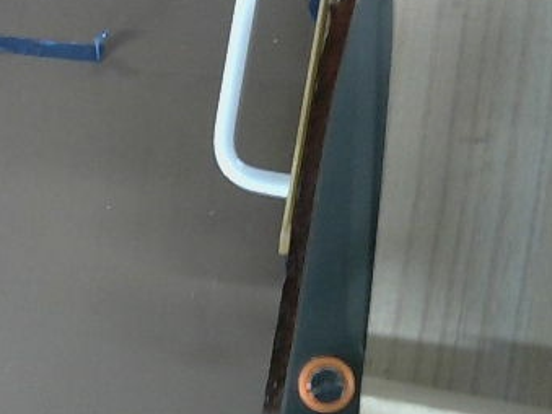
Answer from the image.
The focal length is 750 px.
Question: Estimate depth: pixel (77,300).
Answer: 419 millimetres.

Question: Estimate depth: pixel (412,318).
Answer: 290 millimetres.

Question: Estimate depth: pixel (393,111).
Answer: 299 millimetres.

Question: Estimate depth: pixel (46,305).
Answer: 418 millimetres.

